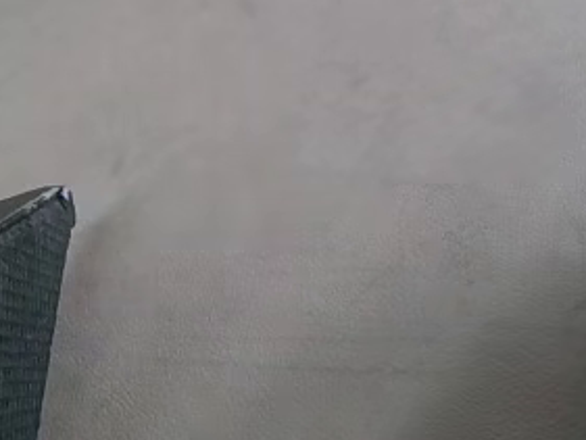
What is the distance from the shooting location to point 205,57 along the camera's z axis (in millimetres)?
129

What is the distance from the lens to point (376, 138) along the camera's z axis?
116mm

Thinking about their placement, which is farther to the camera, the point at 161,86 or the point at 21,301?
the point at 161,86

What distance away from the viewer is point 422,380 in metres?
0.096

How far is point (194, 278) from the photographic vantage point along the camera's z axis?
0.351 ft

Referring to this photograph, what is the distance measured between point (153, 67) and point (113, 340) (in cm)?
4.7

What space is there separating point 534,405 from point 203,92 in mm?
65

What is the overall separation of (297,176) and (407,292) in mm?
23

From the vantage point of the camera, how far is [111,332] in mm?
104

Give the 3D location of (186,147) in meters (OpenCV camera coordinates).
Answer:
(-0.015, -0.011, 0.119)

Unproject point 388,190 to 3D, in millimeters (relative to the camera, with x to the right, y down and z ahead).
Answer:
(13, -4, 111)

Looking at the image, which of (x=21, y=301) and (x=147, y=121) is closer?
(x=21, y=301)

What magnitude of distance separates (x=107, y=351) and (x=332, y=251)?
3.1 cm

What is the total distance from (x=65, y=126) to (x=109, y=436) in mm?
50

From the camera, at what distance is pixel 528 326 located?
0.324ft

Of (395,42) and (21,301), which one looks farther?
(395,42)

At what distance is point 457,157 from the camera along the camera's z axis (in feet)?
0.371

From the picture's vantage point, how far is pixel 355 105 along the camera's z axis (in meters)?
0.120

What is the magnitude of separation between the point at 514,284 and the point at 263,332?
0.102 feet

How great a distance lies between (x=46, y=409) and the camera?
0.324 ft

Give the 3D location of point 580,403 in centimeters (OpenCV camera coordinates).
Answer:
(3.2, 2.0, 9.3)
